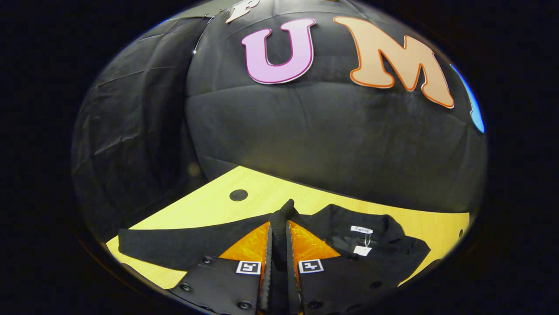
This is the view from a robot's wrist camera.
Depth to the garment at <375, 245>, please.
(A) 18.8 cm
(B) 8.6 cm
(A)
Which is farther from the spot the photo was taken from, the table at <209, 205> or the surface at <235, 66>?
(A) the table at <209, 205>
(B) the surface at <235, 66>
(B)
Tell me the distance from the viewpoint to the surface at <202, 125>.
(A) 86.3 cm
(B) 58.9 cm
(B)
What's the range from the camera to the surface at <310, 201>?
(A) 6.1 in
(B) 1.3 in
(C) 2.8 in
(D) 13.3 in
(D)
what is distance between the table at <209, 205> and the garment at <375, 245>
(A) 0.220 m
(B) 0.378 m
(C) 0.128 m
(B)
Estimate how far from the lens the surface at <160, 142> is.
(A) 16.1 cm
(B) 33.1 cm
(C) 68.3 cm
(C)
